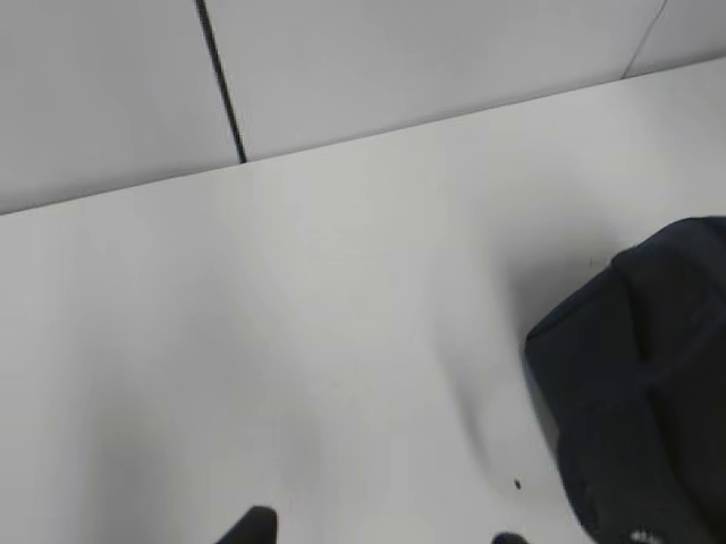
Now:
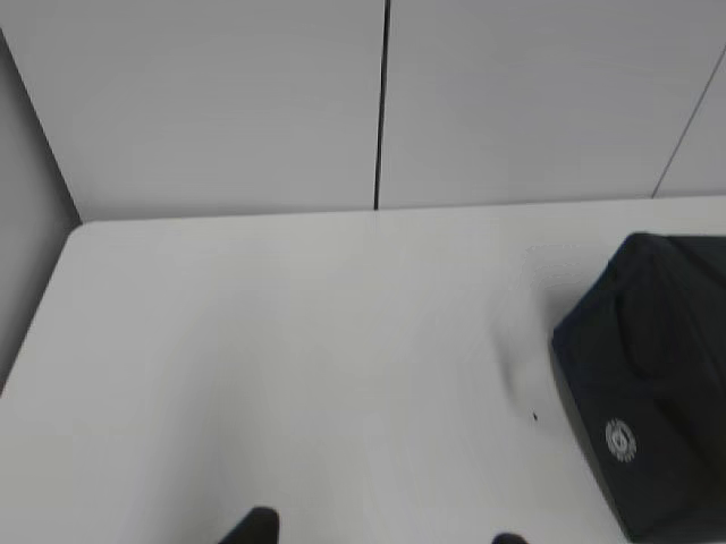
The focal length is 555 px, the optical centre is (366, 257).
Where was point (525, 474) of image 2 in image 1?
out of view
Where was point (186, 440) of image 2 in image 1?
out of view
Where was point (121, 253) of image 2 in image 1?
out of view
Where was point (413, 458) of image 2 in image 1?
out of view
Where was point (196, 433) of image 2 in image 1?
out of view
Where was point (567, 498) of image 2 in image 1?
out of view
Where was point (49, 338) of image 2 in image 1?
out of view
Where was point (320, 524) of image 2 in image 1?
out of view
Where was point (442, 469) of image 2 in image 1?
out of view
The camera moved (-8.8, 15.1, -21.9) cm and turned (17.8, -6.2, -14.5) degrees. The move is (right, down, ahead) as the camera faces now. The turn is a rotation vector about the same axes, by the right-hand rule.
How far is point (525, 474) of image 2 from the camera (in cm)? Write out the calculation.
Match in image 1: out of view, so can't triangulate
Estimated depth ≈ 53.6 cm
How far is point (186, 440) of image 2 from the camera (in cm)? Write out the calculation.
Match in image 1: out of view, so can't triangulate
Estimated depth ≈ 56.2 cm
